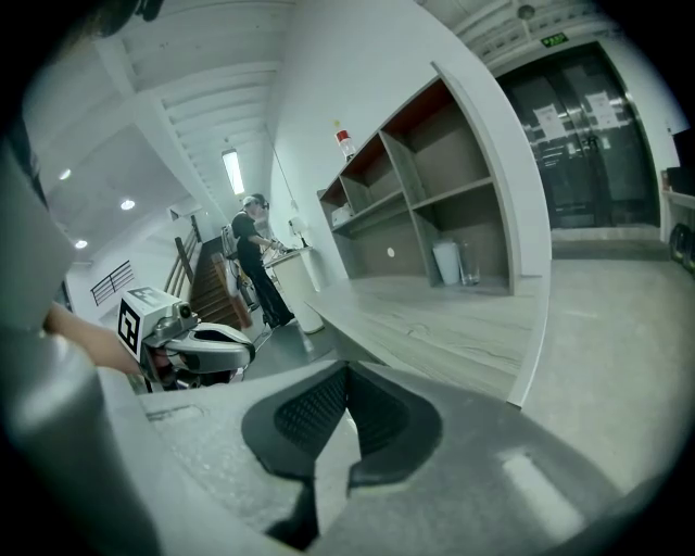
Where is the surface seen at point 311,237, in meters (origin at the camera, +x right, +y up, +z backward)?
(-0.426, 0.456, -1.735)

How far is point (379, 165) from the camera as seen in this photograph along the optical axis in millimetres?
628

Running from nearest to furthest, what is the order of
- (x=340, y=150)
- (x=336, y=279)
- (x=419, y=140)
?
(x=419, y=140) < (x=340, y=150) < (x=336, y=279)

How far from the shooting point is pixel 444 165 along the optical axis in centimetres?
41.6

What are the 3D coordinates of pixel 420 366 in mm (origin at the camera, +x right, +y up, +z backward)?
(127, -157, -259)

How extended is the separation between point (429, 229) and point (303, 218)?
1526mm

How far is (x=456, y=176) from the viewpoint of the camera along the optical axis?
0.401 meters

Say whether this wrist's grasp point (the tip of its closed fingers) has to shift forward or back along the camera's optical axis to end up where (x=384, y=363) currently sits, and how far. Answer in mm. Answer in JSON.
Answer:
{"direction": "forward", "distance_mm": 196}

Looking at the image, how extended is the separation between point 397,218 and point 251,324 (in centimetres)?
258.8

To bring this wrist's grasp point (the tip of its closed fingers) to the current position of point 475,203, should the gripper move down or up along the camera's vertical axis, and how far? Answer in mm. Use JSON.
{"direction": "up", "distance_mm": 281}

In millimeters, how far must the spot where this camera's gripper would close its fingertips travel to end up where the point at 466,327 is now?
319

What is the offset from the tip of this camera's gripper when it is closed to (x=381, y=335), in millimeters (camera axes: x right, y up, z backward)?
(86, -88, -286)

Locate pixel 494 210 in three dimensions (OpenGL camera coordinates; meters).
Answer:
(0.414, 0.197, -0.357)

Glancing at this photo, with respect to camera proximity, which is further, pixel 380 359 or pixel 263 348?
pixel 263 348

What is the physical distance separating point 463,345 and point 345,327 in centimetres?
32.8

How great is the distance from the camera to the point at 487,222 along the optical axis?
0.391 meters

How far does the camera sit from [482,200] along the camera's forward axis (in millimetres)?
376

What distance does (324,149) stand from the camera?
88.4 cm

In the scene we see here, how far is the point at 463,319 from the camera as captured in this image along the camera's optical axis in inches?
12.67

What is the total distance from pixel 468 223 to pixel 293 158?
158.9 centimetres

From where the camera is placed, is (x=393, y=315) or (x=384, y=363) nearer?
(x=384, y=363)

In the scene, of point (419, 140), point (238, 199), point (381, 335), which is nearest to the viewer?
point (381, 335)

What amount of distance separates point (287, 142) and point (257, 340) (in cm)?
212.8

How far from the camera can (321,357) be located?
41.86 inches

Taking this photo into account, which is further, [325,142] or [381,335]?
[325,142]

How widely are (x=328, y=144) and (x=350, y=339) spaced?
3.507 feet

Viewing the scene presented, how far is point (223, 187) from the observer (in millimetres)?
2434
